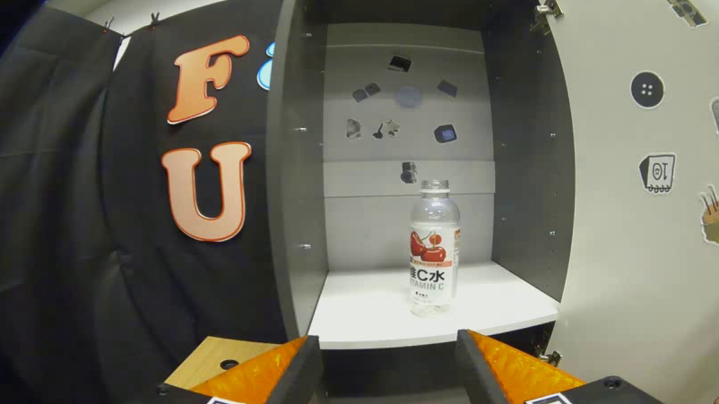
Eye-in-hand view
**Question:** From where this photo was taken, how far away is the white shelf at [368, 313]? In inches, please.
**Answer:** Approximately 14.6 inches.

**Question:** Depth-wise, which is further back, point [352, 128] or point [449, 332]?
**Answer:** Point [352, 128].

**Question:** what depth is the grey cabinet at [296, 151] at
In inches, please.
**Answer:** Approximately 13.1 inches.

